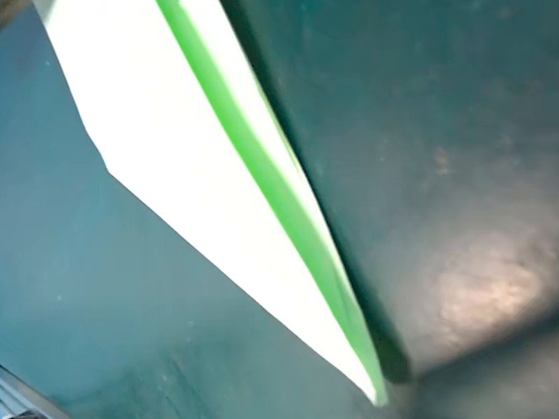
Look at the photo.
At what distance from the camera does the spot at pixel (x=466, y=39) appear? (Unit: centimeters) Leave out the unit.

6.5

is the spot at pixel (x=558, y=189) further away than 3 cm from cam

Yes.

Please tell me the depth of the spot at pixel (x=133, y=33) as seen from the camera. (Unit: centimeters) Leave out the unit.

13.8

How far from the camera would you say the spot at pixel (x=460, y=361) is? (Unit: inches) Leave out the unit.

3.1

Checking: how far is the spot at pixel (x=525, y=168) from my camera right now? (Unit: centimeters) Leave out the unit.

6.2

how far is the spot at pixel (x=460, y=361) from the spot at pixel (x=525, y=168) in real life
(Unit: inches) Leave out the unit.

1.4

